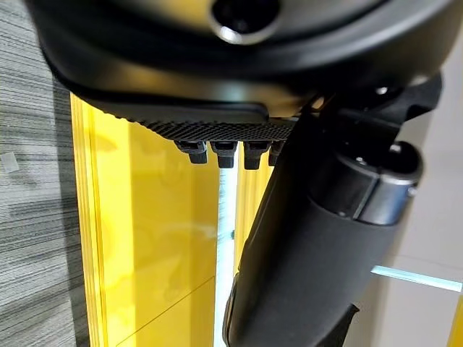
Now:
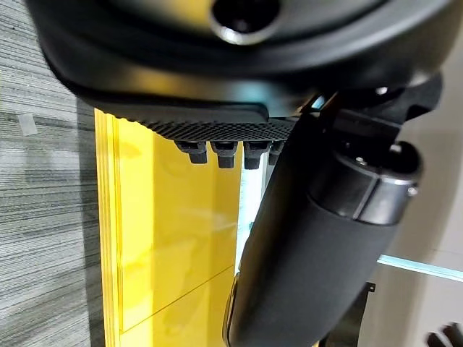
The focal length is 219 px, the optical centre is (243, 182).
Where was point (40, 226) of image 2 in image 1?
[25, 255]
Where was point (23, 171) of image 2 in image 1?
[7, 206]
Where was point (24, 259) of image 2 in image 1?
[11, 287]
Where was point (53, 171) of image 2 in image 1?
[35, 203]
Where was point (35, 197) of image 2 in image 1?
[19, 229]
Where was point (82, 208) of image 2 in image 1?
[65, 234]
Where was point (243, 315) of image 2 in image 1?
on the gripper
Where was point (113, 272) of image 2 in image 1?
[97, 297]
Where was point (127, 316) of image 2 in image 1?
[112, 335]
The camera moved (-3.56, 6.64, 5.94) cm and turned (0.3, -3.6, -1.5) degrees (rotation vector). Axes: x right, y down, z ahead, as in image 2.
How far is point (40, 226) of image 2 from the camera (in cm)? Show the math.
Match in image 1: (25, 255)
Lens distortion: small
Without the rotation = (25, 255) rotated by (-0.3, 3.6, 1.5) degrees = (49, 247)
Shift in y = 247 − 226 = 21 px
Pixels from centre = 247 − 182 = 65 px
Depth = (focal length × move down − pixels from centre × move ahead) ÷ shift = (219 × 6.64 − 65 × 5.94) ÷ 21 = (1454.16 − 386.1) ÷ 21 = 1068.06 ÷ 21 = 50.9 cm
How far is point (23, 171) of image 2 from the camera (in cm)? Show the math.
Match in image 1: (7, 206)
Lens distortion: small
Without the rotation = (7, 206) rotated by (-0.3, 3.6, 1.5) degrees = (34, 200)
Shift in y = 200 − 171 = 29 px
Pixels from centre = 200 − 182 = 18 px
Depth = (focal length × move down − pixels from centre × move ahead) ÷ shift = (219 × 6.64 − 18 × 5.94) ÷ 29 = (1454.16 − 106.92) ÷ 29 = 1347.24 ÷ 29 = 46.5 cm
